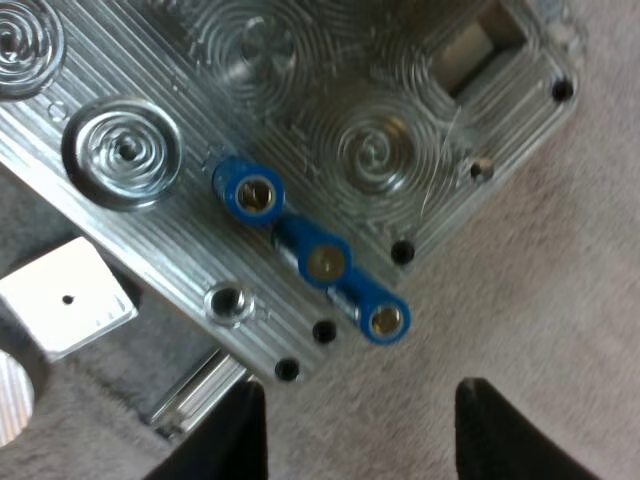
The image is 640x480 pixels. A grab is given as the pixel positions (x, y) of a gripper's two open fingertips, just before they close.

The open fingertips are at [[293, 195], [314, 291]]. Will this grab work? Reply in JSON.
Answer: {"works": true}

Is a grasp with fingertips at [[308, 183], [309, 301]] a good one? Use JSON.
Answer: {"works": false, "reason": "blocked"}

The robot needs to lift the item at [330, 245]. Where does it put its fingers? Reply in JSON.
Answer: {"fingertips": [[267, 283], [343, 201]]}

